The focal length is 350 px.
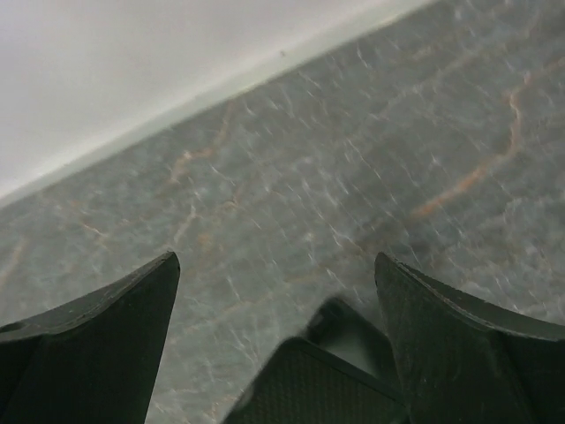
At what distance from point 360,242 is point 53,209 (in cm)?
38.9

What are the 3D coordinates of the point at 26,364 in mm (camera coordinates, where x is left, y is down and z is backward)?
(45, 27, -60)

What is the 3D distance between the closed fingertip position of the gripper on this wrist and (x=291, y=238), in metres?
0.134

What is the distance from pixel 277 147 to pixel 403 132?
0.351 ft

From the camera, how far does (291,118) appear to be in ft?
1.013

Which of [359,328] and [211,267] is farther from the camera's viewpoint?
[211,267]

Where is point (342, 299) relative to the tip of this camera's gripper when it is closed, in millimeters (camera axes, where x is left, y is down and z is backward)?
(-47, 43, -105)

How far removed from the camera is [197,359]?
0.966 feet

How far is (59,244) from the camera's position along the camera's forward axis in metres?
0.411

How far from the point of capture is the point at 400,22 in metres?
0.284

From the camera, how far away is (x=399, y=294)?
0.119 metres

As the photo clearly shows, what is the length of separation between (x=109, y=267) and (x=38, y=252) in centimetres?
13.4

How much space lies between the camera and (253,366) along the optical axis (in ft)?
0.891

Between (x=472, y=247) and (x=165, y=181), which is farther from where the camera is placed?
(x=165, y=181)

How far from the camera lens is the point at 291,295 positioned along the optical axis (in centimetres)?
27.2

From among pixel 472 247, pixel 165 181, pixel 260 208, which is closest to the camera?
pixel 472 247

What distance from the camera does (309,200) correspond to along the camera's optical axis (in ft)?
0.930

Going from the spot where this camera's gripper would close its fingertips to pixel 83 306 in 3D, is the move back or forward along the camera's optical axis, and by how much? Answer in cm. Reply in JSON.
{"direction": "back", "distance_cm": 5.9}

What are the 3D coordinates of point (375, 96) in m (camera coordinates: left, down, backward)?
(-0.077, -0.094, -0.279)

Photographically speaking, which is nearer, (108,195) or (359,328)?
(359,328)

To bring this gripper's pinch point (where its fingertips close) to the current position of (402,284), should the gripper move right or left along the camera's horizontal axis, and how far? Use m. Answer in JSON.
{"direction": "right", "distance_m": 0.043}

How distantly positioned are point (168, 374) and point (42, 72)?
0.305 m

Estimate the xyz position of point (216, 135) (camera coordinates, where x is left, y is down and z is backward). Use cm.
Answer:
(6.4, -7.6, -34.2)

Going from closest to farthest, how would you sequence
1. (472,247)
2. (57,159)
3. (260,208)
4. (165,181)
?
1. (472,247)
2. (260,208)
3. (165,181)
4. (57,159)

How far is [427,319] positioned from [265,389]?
73 mm

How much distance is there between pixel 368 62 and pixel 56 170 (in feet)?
1.331

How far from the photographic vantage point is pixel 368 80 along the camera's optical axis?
0.285 metres
